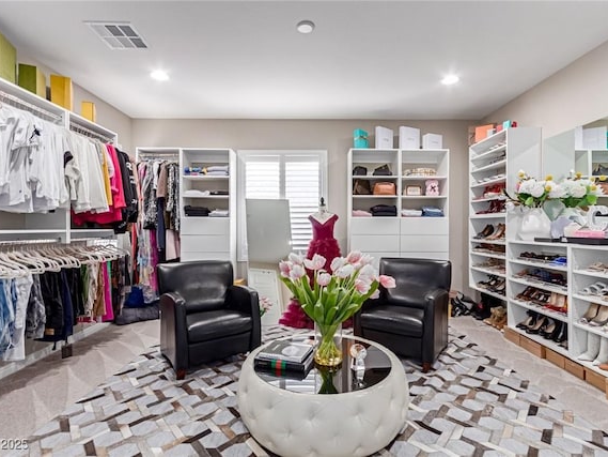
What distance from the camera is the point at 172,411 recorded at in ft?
7.16

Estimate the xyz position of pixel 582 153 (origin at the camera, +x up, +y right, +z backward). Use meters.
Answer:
(0.69, 2.56, -3.02)

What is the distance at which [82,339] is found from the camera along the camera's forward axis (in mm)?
3547

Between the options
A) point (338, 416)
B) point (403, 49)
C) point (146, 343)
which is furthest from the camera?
point (146, 343)

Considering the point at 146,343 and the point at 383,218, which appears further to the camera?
the point at 383,218

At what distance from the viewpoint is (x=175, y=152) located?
4784 mm

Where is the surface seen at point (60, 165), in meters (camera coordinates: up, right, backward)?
(0.52, -1.99, -2.77)

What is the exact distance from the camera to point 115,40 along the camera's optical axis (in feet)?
9.26

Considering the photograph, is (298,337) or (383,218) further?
(383,218)

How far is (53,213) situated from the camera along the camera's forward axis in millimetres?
3113

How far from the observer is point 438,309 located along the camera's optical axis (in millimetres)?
2773

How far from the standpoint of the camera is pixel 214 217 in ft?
14.7

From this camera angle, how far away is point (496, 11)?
2.38m

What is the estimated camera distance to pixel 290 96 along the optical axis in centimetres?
404

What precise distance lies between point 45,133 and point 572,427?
4143mm

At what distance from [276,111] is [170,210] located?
194cm

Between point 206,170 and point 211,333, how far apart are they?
2533 millimetres

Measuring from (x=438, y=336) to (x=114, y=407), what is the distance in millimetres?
2457

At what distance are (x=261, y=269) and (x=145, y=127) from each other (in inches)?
108

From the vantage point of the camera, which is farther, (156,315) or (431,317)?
(156,315)

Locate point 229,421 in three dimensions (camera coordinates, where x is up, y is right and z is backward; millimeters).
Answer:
(-1182, -458, -2063)

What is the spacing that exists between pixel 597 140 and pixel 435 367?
2419mm

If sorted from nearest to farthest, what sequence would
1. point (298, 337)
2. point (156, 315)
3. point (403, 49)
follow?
point (298, 337), point (403, 49), point (156, 315)
